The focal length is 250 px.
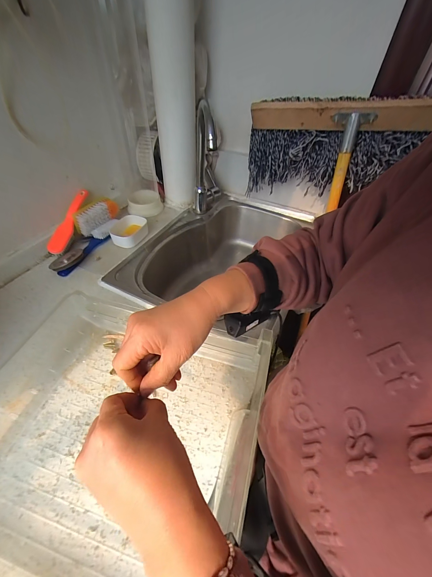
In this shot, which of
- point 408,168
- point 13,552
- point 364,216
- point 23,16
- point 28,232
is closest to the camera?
point 408,168

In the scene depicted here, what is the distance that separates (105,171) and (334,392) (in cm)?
80.0

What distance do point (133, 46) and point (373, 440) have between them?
2.628 ft

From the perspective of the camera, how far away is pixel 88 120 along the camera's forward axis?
619mm

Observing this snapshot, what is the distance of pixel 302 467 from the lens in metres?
0.209

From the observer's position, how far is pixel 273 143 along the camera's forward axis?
674 millimetres

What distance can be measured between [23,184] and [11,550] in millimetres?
636

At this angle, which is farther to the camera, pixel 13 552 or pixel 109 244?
pixel 109 244

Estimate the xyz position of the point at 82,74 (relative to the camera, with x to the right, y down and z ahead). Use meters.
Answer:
(-0.282, -0.451, 0.533)

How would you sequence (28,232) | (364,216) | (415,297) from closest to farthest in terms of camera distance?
(415,297), (364,216), (28,232)

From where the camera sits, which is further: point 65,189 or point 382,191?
point 65,189

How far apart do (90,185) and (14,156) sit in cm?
18.3

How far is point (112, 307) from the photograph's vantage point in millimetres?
453

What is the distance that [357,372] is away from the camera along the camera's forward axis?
0.194 m

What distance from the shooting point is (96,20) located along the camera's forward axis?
499 millimetres

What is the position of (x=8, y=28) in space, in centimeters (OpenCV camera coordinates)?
(-35.1, -44.0, 42.7)

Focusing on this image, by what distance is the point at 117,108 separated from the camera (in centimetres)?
64.7

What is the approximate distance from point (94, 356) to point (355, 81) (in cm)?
84.2

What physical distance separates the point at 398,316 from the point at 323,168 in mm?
587

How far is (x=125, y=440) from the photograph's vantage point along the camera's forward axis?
0.185 meters

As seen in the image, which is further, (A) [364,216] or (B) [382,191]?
(A) [364,216]

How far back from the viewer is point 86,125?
624mm

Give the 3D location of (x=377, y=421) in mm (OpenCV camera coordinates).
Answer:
(115, 94, 180)
